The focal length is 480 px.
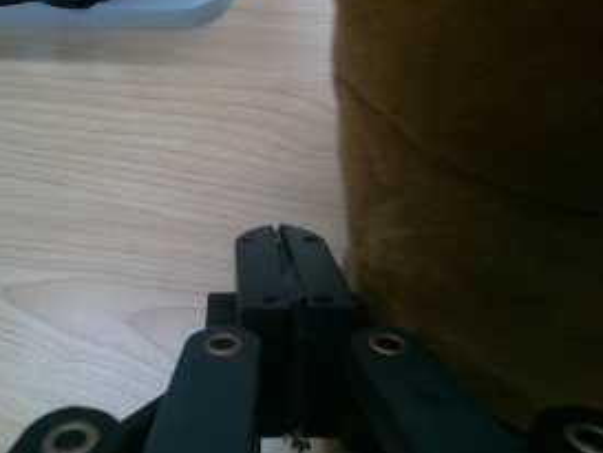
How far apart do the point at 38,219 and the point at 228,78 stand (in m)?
0.118

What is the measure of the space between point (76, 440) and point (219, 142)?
17.7cm

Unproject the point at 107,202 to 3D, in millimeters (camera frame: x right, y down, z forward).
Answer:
(-84, -11, 199)

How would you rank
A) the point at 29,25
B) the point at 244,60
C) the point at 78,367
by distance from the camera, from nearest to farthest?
the point at 78,367, the point at 244,60, the point at 29,25

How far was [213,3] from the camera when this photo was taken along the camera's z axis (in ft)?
0.923

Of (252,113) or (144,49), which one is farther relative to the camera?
(144,49)

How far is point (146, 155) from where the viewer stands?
21.5 centimetres

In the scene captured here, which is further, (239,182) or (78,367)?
(239,182)

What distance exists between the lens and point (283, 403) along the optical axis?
80mm

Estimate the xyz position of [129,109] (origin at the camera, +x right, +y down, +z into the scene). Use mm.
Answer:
(-89, -60, 239)

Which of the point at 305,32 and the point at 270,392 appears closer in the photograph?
the point at 270,392

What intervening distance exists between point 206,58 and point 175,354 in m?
0.173

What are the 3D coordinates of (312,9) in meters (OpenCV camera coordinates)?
(0.005, -0.126, 0.286)

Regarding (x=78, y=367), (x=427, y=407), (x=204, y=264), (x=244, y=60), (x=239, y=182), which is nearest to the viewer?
(x=427, y=407)

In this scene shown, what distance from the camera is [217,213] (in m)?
0.192

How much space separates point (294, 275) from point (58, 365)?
109mm

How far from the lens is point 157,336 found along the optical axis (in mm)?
158

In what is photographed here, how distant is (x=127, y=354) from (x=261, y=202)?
0.079 m

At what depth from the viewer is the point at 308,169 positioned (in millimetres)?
204

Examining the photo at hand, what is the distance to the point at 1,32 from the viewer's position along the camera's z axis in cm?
30.4

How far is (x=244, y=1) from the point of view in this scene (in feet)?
0.982

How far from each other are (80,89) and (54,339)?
154 millimetres

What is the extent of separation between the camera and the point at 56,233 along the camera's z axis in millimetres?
189
